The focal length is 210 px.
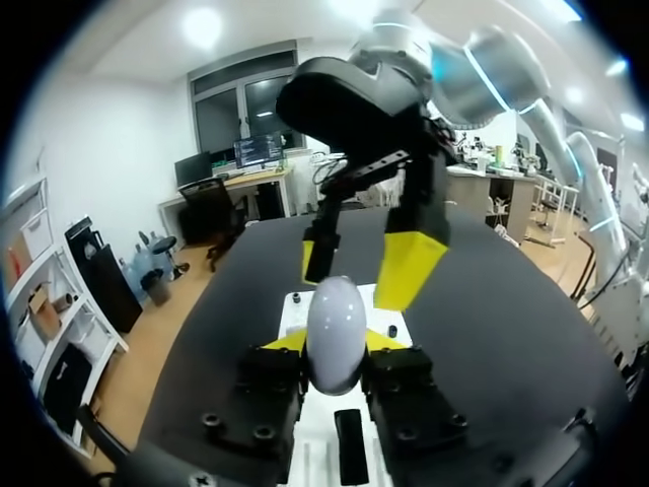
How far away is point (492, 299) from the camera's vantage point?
25.2 centimetres

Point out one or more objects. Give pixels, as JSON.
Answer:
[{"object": "pale oval earbud case", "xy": [337, 329]}]

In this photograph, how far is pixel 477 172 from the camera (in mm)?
1226

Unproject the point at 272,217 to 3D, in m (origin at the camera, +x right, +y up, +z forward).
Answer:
(-0.694, 0.342, 2.310)

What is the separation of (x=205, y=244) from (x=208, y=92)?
7.264ft

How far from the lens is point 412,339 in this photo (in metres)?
0.23

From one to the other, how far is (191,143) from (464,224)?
11.190 ft

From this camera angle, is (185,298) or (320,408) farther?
(185,298)

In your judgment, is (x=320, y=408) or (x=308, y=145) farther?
(x=308, y=145)

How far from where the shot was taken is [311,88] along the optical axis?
104 mm

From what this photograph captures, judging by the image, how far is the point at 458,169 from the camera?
126.6 cm

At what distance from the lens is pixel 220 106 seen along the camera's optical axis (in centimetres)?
219.1

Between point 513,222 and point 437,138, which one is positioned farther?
point 513,222

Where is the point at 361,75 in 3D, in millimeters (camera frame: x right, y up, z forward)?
(17, 109, 102)

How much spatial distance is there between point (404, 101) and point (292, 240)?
419 mm

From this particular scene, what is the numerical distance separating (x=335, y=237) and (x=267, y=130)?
2.90m

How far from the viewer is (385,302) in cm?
9.3

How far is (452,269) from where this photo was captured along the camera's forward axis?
0.33 meters
